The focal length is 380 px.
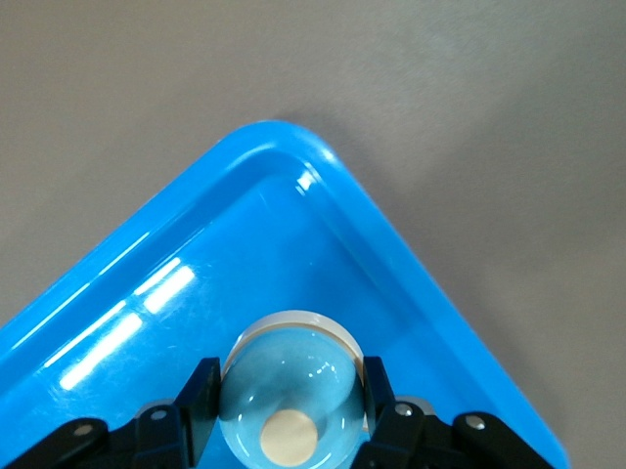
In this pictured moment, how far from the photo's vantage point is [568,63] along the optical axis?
20.2 centimetres

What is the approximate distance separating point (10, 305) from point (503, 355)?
0.971ft

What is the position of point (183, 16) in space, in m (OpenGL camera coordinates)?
(-0.071, 0.118, -0.201)

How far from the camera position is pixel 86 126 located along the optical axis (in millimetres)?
209

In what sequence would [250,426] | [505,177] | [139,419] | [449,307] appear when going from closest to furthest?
[139,419]
[250,426]
[449,307]
[505,177]

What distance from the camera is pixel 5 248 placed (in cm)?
21.9

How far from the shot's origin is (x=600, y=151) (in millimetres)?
208

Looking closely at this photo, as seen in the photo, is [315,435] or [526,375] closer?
[315,435]

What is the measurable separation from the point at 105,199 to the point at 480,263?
218mm

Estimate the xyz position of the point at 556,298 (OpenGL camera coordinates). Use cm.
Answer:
(14.1, -3.7, -22.0)

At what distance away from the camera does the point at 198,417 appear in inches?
4.93

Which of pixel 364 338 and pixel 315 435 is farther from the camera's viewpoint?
pixel 364 338

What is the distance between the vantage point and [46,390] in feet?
0.739

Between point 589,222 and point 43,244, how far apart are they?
31.5cm

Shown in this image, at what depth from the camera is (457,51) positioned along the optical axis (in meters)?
0.202

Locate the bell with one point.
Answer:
[284, 376]

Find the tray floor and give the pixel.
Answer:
[197,292]

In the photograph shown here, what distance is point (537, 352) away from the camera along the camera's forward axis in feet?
0.736

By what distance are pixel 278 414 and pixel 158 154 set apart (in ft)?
0.506
